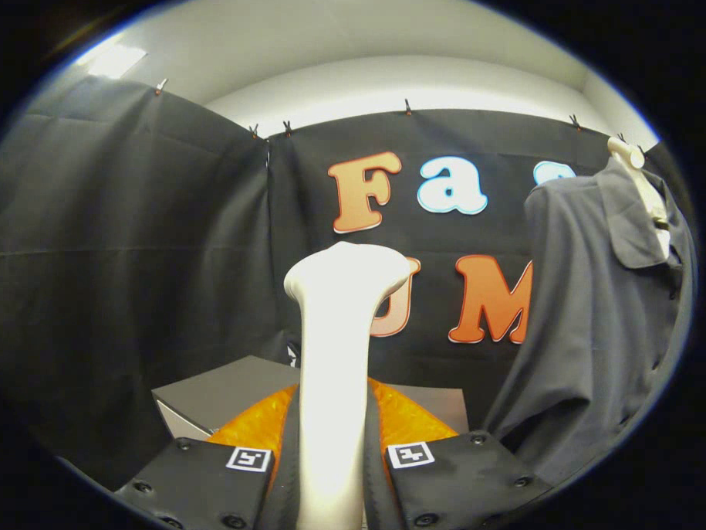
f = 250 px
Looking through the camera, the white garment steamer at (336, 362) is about 11.2 centimetres away.
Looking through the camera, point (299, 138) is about 94.5 centimetres away.
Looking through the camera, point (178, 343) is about 57.4 centimetres away.
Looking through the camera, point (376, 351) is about 84.5 centimetres away.
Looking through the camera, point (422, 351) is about 77.3 centimetres away.
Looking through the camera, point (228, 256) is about 78.1 centimetres away.
